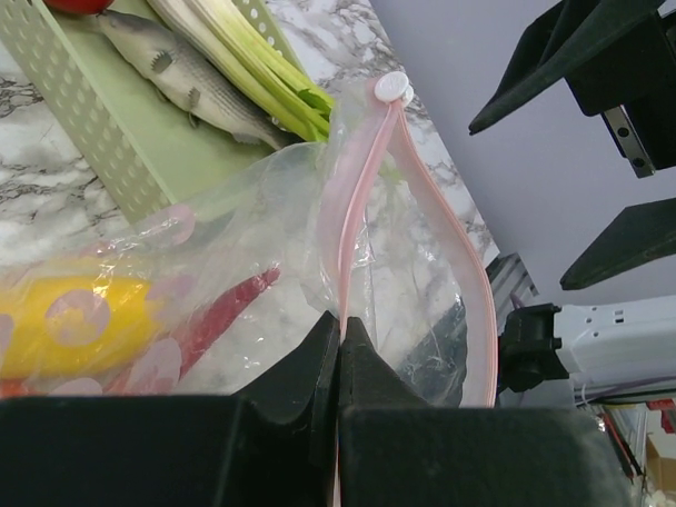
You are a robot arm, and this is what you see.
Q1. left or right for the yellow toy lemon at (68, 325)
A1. left

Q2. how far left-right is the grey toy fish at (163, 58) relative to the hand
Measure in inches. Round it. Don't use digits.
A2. left: six inches

